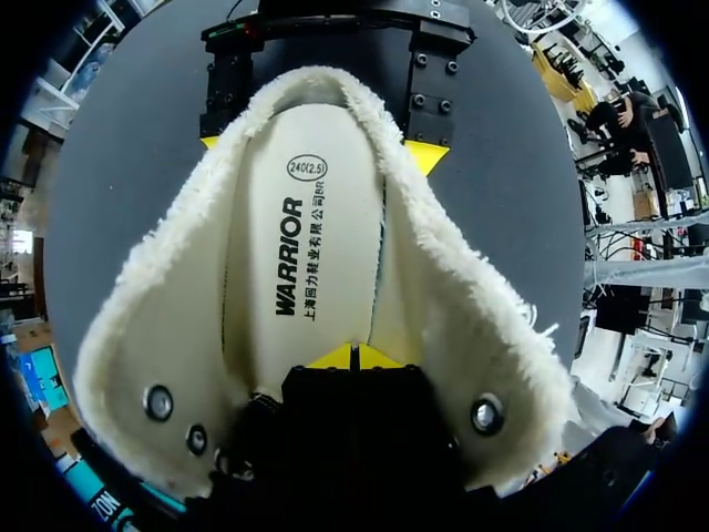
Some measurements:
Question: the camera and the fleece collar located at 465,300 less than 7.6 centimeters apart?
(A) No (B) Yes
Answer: (B)

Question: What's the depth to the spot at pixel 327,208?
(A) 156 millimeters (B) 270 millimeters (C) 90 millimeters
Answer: (C)

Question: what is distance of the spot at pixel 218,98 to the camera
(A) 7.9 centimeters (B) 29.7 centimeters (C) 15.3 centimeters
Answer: (A)

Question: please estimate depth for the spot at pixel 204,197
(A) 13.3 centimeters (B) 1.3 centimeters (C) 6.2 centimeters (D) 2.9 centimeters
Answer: (C)

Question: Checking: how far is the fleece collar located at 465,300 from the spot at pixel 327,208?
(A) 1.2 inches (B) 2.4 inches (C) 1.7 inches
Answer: (B)

